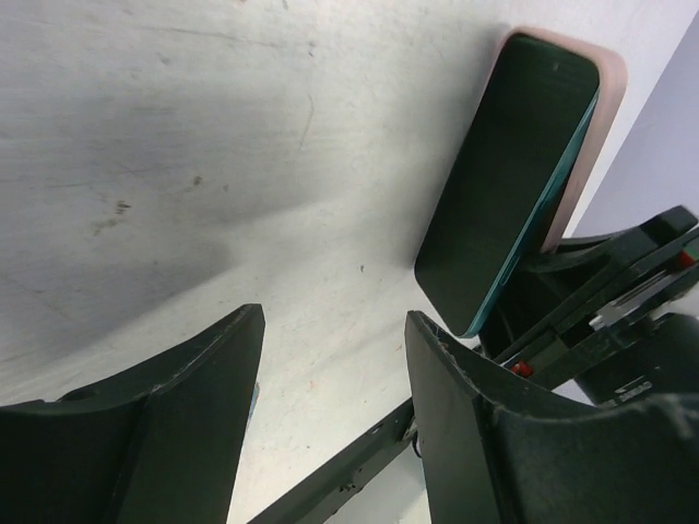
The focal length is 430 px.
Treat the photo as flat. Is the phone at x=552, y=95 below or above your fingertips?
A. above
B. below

A. above

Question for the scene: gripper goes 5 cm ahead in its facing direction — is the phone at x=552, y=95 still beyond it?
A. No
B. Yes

B. Yes

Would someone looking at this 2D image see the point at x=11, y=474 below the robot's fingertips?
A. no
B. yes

B. yes

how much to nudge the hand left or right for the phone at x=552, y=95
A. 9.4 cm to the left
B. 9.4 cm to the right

B. 9.4 cm to the right

